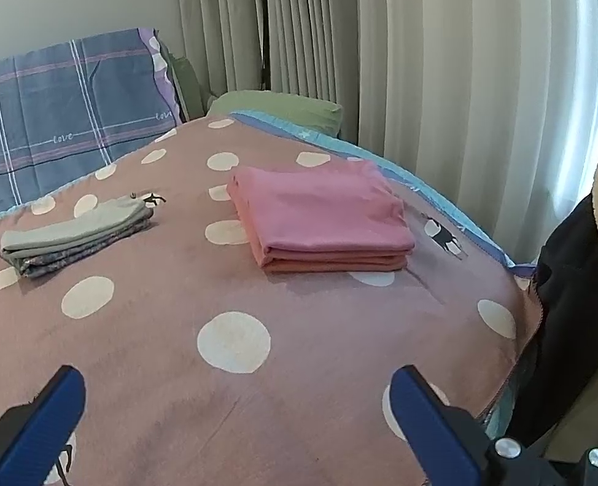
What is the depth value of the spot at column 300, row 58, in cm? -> 108.8 cm
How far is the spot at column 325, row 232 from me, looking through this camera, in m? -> 0.430 m
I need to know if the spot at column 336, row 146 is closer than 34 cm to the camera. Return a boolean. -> False
